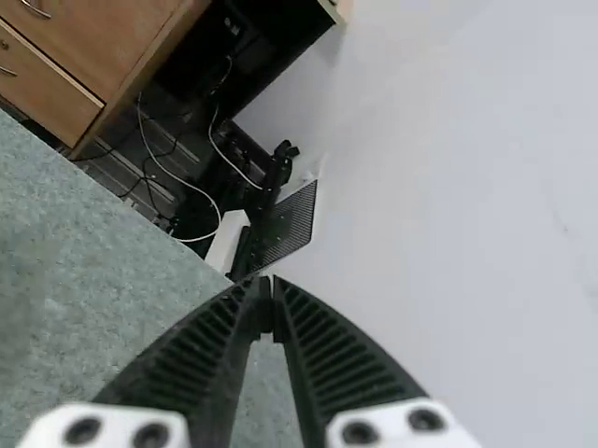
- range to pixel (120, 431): 2.8 inches.
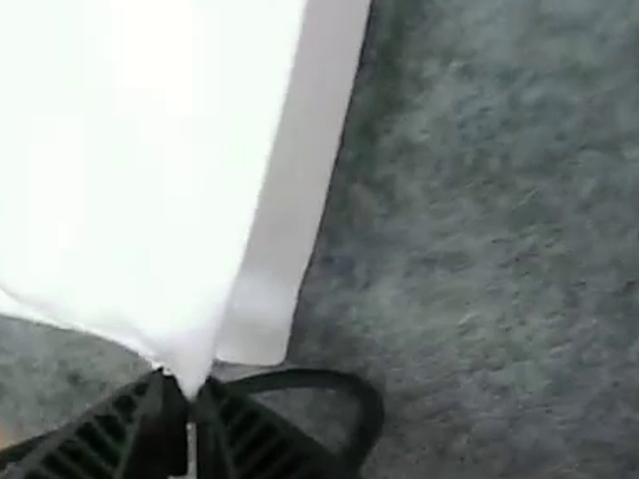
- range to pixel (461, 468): 6.7 inches.
